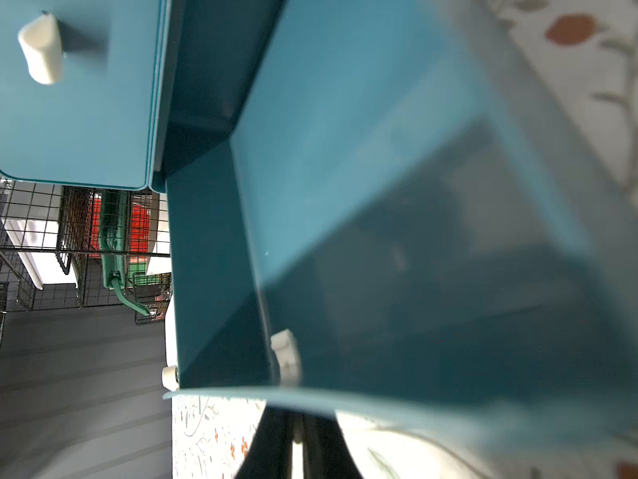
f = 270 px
Query: Please estimate how far the drawer at (x=71, y=132) lies ahead of the gripper tips along its pointing axis. Roughly is fine.
Result: around 80 millimeters
Query: Relative to my fingertips, how far to the side is the small white tab handle at (x=40, y=42)? Roughly is fine.
Result: 90 millimeters left
Query: In which lateral direction, left or right, does the drawer at (x=71, y=132) sit relative to the gripper?
Result: left
Query: How far forward of the tool tip is the small white tab handle at (x=40, y=42), along the tool axis? Roughly is fine.
Result: around 45 millimeters
Query: vertical gripper-frame offset to the small white tab handle at (x=40, y=42)? Roughly is fine.
Result: 102 millimeters up
